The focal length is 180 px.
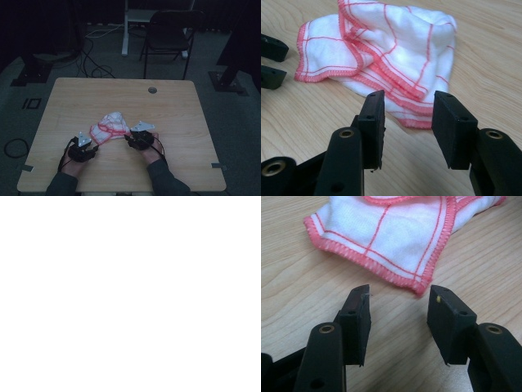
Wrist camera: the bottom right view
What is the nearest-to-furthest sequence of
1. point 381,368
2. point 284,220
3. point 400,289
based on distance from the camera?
point 381,368, point 400,289, point 284,220

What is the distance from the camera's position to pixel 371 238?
0.11 m

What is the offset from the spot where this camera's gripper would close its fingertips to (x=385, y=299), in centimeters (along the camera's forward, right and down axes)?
(0.2, -0.8, -0.4)

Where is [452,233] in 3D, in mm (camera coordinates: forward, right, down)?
(143, 48, -48)

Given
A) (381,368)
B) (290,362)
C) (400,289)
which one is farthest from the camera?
(400,289)

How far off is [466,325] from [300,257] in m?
0.12

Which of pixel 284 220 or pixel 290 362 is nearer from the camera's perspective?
pixel 290 362

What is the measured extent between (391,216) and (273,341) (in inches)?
4.15

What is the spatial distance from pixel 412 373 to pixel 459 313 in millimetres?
47

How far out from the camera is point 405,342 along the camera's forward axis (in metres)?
0.10

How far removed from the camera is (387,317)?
4.33 inches

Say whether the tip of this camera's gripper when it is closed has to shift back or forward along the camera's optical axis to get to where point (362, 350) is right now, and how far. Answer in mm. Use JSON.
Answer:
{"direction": "back", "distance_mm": 40}

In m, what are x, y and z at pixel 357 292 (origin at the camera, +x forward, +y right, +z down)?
(0.088, -0.017, -0.001)

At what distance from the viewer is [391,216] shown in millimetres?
115

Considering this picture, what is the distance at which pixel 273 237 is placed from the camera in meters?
0.14

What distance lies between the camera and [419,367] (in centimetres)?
9.7

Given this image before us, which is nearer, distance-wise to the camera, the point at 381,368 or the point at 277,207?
the point at 381,368

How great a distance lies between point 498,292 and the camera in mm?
122

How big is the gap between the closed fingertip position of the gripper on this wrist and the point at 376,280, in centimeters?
2.4

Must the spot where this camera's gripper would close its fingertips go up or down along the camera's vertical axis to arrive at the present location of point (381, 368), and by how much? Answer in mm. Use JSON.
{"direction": "down", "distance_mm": 33}

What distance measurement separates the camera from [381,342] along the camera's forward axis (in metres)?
0.10

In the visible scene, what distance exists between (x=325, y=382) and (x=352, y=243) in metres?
0.08

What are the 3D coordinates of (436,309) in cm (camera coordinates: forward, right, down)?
(8.7, 2.1, 0.7)

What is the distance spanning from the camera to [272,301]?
0.11m

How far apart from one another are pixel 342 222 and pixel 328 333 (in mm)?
69

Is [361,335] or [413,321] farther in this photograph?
[413,321]

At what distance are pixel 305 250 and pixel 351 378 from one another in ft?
0.32
